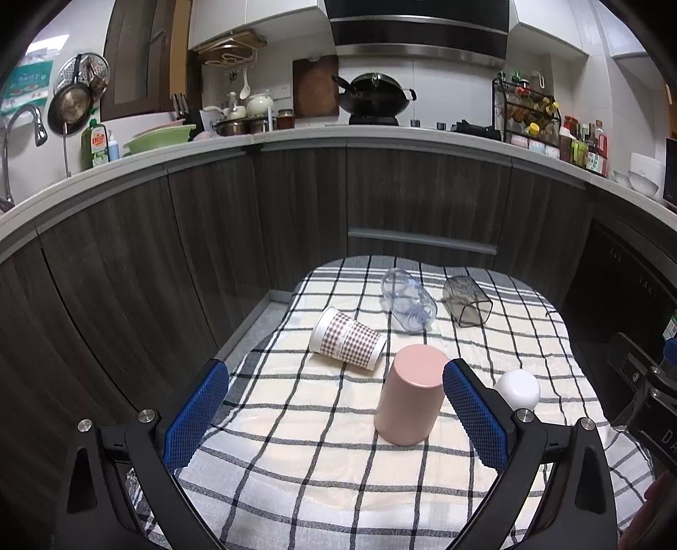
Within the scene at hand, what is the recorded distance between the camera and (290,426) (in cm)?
27.6

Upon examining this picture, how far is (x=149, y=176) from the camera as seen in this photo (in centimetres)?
49.0

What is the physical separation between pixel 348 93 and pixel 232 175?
1.826ft

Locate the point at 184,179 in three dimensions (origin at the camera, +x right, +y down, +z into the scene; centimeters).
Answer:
(-43.5, -31.1, 61.1)

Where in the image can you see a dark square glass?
(467,300)

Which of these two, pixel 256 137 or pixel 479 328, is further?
pixel 256 137

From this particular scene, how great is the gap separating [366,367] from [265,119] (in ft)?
4.513

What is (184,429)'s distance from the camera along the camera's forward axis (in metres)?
0.064

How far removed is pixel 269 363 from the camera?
0.365 m

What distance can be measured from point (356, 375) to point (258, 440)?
0.519ft

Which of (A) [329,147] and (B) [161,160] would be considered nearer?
(B) [161,160]

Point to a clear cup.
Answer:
[408, 301]

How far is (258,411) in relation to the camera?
29.2cm

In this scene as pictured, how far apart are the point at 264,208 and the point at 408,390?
3.255ft

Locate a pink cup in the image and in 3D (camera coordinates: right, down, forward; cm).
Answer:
(409, 393), at (6.6, 9.6, 21.4)

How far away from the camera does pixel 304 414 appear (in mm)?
293

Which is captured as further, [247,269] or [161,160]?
[247,269]

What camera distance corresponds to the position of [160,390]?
23.87 inches

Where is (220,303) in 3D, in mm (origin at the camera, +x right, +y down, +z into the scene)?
(-422, 62, 888)

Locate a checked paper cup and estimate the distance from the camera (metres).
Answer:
(347, 338), 0.335 metres

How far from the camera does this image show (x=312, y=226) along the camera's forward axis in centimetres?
102.1
